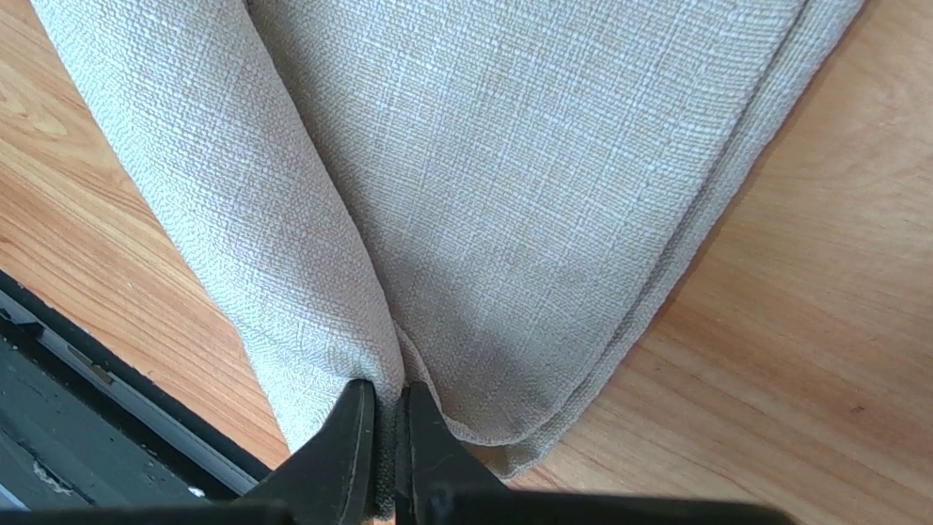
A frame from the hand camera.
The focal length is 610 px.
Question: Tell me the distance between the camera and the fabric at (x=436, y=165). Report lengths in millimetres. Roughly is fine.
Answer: Approximately 133 millimeters

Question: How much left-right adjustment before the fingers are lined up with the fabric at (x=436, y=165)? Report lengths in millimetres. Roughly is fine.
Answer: 12 millimeters right

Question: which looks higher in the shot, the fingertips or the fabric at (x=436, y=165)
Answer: The fabric at (x=436, y=165)

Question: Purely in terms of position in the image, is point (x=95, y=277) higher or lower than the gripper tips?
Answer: Higher

